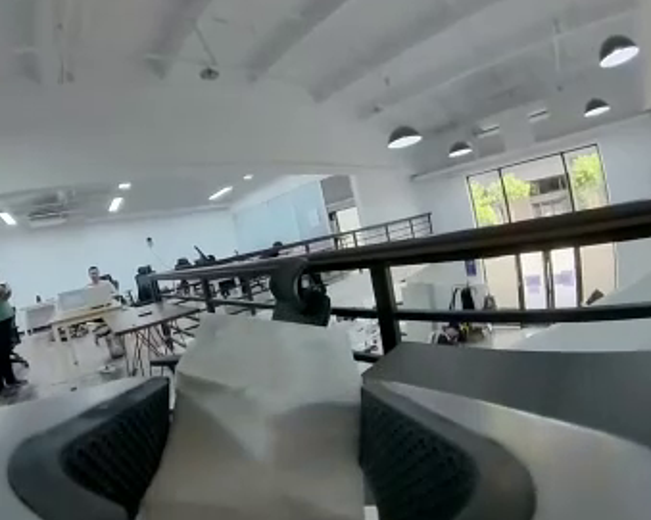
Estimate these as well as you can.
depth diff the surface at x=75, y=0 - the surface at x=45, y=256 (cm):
-398
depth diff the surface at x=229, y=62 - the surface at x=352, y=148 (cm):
-217
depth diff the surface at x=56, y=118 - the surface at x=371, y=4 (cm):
-89
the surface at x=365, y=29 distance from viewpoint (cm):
364
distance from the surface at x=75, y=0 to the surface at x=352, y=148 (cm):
520
